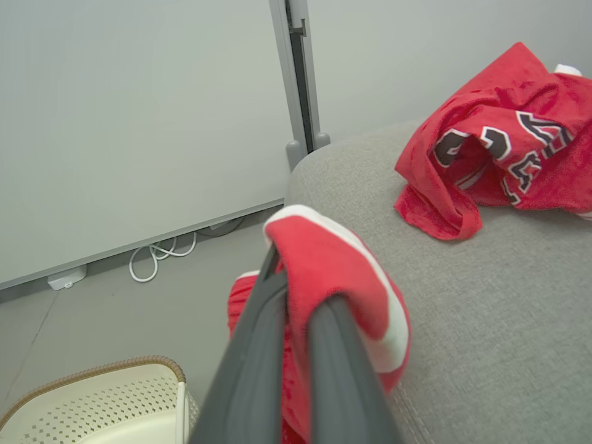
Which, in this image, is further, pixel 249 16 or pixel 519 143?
pixel 249 16

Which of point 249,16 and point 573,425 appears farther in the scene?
point 249,16

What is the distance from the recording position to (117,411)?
506mm

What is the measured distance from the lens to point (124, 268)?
867 mm

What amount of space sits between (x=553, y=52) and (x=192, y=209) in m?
1.09

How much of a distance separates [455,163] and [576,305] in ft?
0.47

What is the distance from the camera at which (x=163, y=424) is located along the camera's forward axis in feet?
1.70

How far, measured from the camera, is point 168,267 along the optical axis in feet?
2.77

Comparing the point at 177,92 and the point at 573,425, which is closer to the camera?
the point at 573,425

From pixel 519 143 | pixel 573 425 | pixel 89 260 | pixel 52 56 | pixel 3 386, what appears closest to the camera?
pixel 573 425

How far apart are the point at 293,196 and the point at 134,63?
441mm

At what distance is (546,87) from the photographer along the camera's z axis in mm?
236

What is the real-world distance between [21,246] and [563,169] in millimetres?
1049

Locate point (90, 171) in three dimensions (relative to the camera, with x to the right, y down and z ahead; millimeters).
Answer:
(-474, -117, 685)

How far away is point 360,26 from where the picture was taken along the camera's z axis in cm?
65.5

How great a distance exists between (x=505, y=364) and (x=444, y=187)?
0.14 meters

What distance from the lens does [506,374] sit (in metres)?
0.19

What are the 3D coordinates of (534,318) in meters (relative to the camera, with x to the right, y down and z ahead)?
(0.166, 0.068, 0.203)

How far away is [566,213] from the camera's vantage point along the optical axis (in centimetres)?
25.9

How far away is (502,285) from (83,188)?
82.3 cm

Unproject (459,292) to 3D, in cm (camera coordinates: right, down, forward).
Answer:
(12.7, 5.5, 23.1)

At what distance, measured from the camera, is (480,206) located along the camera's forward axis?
0.939 feet

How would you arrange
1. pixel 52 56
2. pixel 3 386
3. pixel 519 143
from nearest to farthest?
pixel 519 143
pixel 52 56
pixel 3 386
